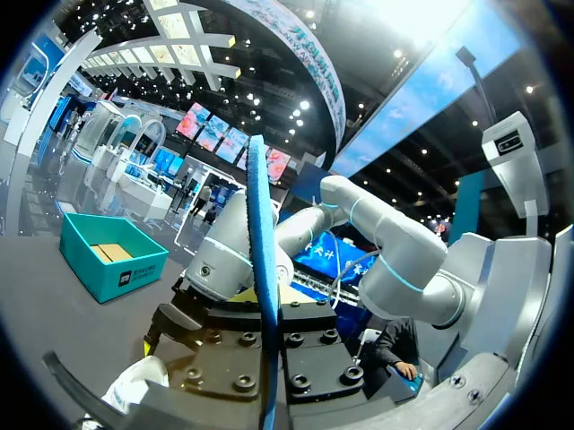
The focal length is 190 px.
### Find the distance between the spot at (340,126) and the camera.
4464 millimetres.

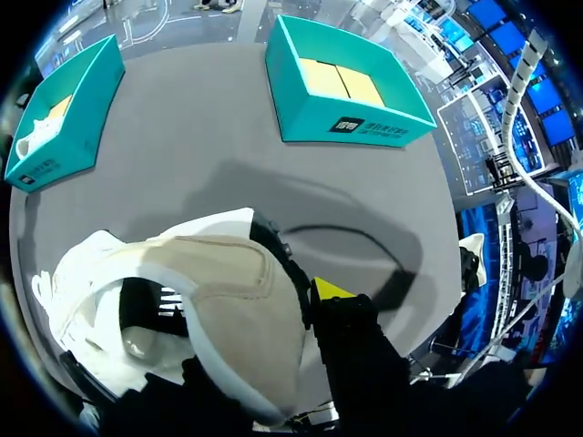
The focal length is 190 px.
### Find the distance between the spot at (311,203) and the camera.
356 millimetres.

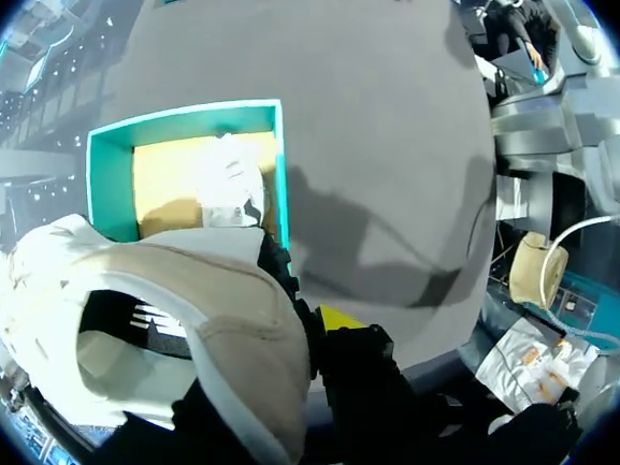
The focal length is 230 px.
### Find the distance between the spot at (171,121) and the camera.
243 millimetres.

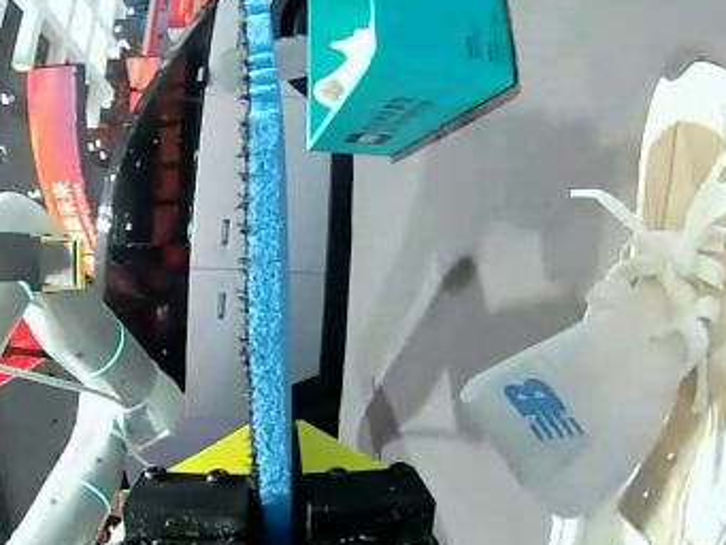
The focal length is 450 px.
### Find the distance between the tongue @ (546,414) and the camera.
124 millimetres.

